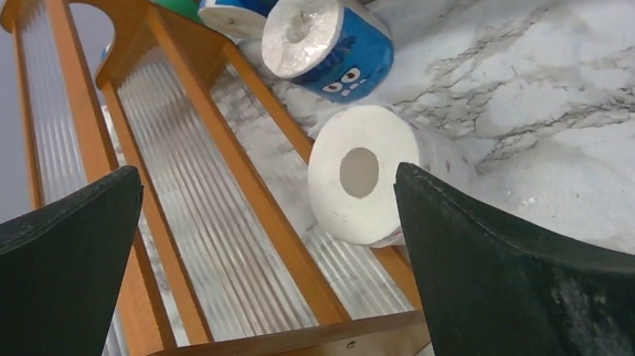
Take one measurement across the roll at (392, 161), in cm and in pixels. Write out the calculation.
True size ~ 11.7 cm
Edges: (316, 216), (433, 132)
Size in pixels = sqrt((433 - 316)**2 + (216 - 132)**2) = 144 px
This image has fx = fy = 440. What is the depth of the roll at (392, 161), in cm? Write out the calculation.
Depth = focal length * true size / size in pixels = 440 * 11.7 / 144 = 35.8 cm
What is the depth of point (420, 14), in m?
0.475
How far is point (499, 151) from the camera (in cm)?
38.4
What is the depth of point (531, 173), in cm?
36.2
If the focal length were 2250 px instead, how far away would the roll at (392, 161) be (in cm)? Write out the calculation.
Depth = focal length * true size / size in pixels = 2250 * 11.7 / 144 = 182.8 cm
